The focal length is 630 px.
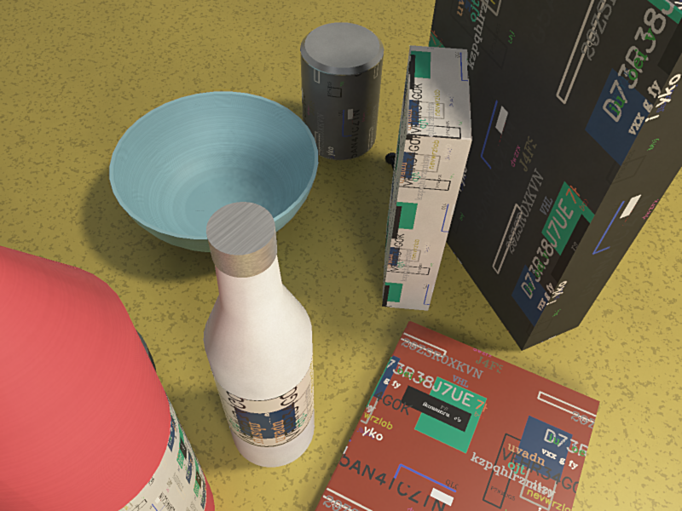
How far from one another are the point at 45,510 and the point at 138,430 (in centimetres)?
4.5

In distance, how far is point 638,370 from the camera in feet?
1.631

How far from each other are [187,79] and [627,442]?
552mm

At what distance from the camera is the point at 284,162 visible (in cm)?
59.0

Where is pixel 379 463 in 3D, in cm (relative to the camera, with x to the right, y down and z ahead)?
(2.7, 14.3, 43.5)

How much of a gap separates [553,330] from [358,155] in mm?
250

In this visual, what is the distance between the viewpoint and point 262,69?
708 mm

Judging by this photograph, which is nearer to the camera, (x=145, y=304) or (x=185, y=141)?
(x=145, y=304)

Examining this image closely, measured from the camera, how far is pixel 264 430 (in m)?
0.389

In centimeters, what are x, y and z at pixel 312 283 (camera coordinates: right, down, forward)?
(-2.4, 2.4, 53.9)

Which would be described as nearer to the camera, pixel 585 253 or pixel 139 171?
pixel 585 253

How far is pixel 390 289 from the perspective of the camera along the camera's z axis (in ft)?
1.653

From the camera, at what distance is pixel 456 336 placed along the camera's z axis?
51.1 centimetres

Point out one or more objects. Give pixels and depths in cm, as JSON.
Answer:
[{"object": "bottle", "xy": [258, 340], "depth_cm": 31.9}, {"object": "can", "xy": [341, 88], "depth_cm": 55.1}, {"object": "bowl", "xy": [211, 163], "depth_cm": 60.7}, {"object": "box", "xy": [425, 173], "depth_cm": 39.6}]

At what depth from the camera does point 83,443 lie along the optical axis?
22.5cm

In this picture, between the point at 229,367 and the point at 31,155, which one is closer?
the point at 229,367

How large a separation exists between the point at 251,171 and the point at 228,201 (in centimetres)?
4.0

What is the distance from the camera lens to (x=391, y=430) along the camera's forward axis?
17.68 inches
